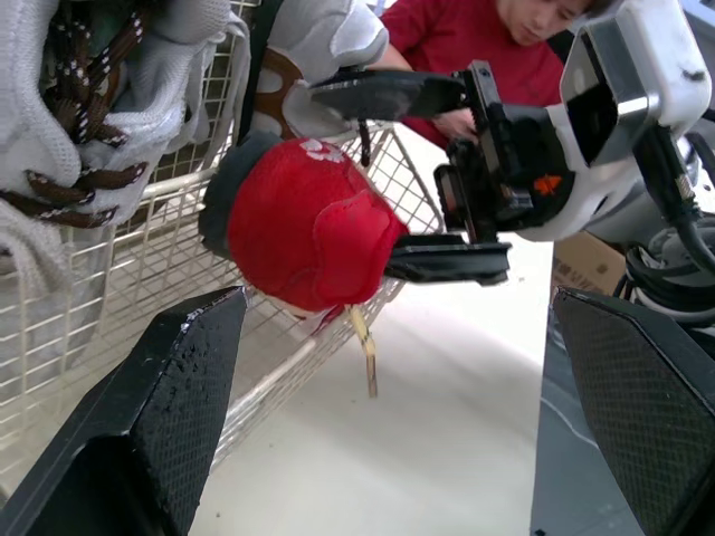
Prompt: Does the red fabric at 314,235 surpass 3.7 centimetres in width? True or false?
Response: true

Prompt: Compare the red fabric at 314,235 with the red shirt at 440,36: which one is closer to the camera? Answer in a sentence.
Response: The red fabric sits closer.

